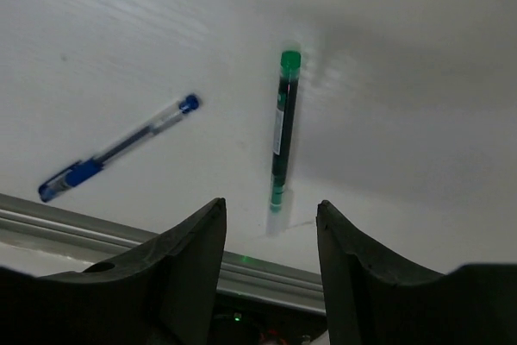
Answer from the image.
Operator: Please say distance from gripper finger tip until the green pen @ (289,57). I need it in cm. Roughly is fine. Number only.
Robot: 7
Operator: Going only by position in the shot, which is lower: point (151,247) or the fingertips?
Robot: point (151,247)
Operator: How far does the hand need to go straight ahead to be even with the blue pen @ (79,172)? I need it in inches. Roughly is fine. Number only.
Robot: 2
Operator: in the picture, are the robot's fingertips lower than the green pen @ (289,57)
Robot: yes
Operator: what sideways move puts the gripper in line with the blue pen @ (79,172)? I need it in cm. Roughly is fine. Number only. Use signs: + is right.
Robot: -12
